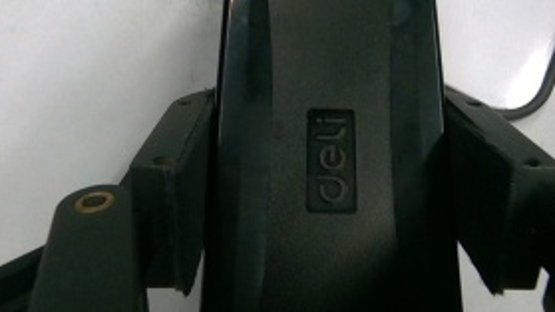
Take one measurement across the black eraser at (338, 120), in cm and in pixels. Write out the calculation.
Real span: about 4.3 cm
Endpoints: (219, 120), (442, 120)
Span in the image = 442 - 219 = 223 px
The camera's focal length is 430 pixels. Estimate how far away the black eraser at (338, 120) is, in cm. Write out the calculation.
Depth = focal length * real span / span in the image = 430 * 4.3 / 223 = 8.3 cm
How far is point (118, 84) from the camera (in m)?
0.139
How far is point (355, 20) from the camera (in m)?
0.088
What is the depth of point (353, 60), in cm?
8.6
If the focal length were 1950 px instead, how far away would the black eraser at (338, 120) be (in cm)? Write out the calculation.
Depth = focal length * real span / span in the image = 1950 * 4.3 / 223 = 37.6 cm
